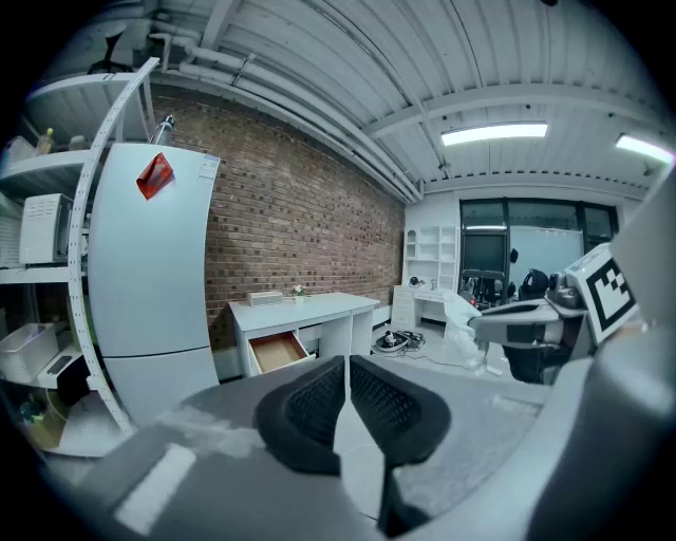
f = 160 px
**Not the pixel distance, the real one: how far is pixel (268, 360) from pixel (228, 320)?**
1.9 feet

**is pixel (420, 324) more distant from the lens than pixel (344, 162)
Reply YES or NO.**
YES

**Pixel (306, 206) is how far from the camera?**
5.0 feet

**Please determine whether pixel (228, 320) is closer to the camera than pixel (447, 157). Reply YES or NO.**
YES

**Let me know the depth of pixel (357, 245).**
7.0 feet

**How far away does pixel (268, 360) sit from the point where this was shot?**
2.7 feet

